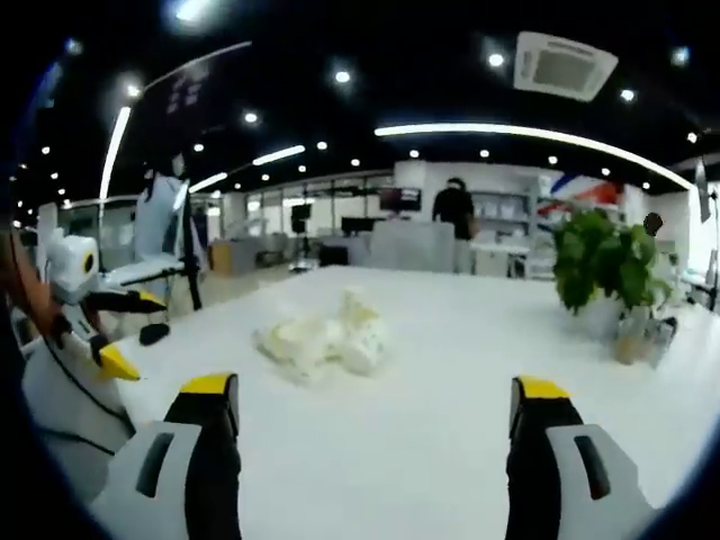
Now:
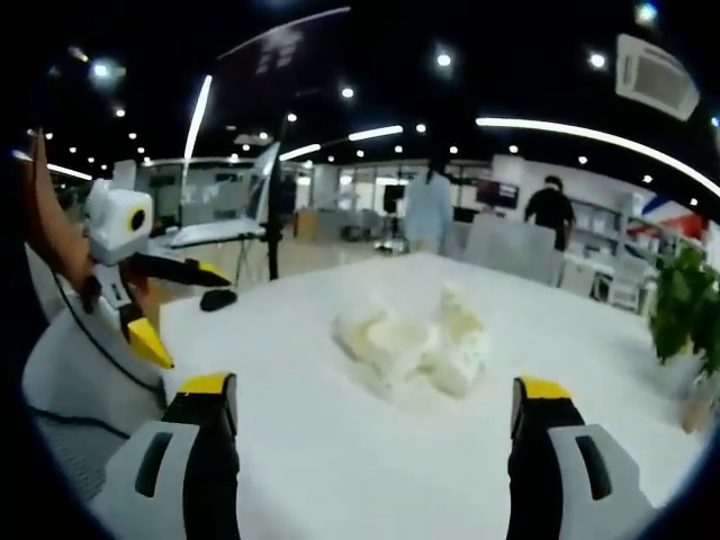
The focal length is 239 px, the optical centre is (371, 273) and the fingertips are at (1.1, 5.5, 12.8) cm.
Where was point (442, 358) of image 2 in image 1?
[347, 346]
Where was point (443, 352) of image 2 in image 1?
[347, 341]
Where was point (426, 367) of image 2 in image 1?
[336, 356]
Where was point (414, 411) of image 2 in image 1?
[330, 391]
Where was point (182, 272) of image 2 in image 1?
[126, 304]
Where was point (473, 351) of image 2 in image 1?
[370, 335]
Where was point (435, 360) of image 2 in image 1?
[341, 349]
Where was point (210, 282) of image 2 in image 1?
[151, 310]
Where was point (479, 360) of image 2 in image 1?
[377, 341]
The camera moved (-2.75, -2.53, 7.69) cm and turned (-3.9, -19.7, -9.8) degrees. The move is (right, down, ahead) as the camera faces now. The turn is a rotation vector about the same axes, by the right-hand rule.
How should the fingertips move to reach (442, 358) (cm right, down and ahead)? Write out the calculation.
Match in image 1: (347, 346)
Lens distortion: too large to triangulate
Estimated depth: about 29.9 cm
Right of the camera: about 9.6 cm
Down from the camera: about 11.4 cm
Offset = (right, down, depth) - fingertips = (9.6, 11.4, 29.9) - (1.1, 5.5, 12.8) = (8.5, 5.9, 17.1) cm
Between the fingers? no
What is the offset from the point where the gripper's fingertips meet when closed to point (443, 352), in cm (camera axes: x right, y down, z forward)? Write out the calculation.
Match in image 1: (347, 341)
Lens distortion: too large to triangulate
Estimated depth: about 30.5 cm
Right of the camera: about 9.9 cm
Down from the camera: about 10.8 cm
Offset = (right, down, depth) - fingertips = (9.9, 10.8, 30.5) - (1.1, 5.5, 12.8) = (8.8, 5.3, 17.7) cm
Between the fingers? no
